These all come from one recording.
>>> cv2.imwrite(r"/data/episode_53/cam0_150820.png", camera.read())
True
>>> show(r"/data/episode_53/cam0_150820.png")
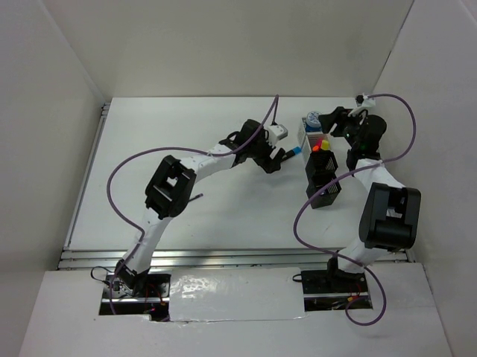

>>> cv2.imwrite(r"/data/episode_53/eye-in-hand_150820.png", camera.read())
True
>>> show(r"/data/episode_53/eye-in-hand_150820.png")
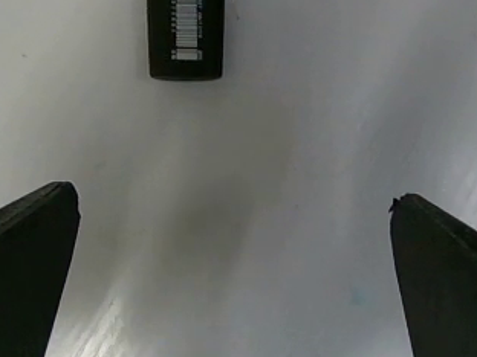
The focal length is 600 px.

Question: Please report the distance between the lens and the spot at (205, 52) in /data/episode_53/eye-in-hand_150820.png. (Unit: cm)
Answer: about 19.3 centimetres

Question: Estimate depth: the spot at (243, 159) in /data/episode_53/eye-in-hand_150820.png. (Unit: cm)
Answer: about 20.5 centimetres

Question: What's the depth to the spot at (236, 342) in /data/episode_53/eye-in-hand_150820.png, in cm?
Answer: about 20.4 centimetres

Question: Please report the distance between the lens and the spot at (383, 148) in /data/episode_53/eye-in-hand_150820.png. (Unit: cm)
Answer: about 21.0 centimetres

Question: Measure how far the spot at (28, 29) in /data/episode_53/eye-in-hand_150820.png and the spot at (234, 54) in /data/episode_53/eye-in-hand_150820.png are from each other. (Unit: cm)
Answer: about 7.0 centimetres

